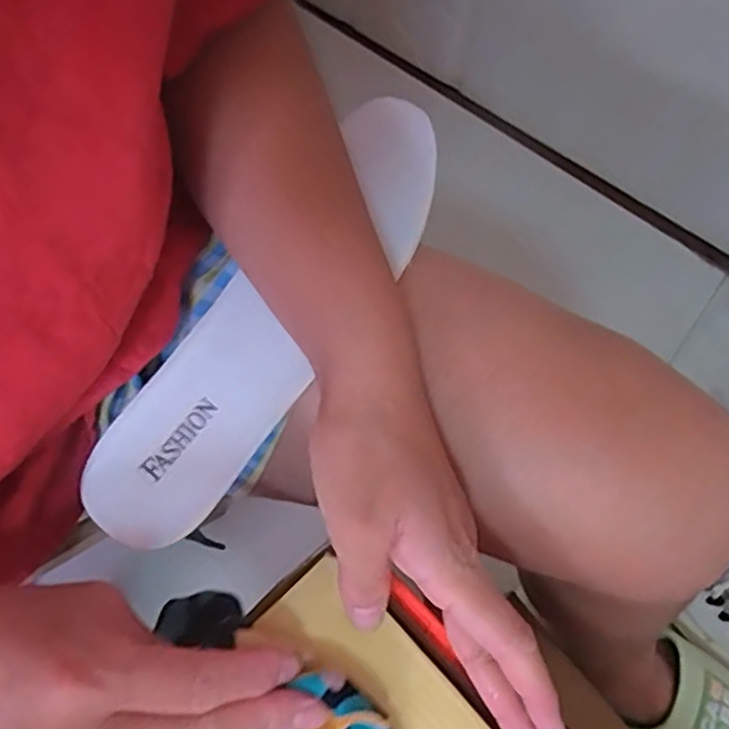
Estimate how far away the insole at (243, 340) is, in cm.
32.4
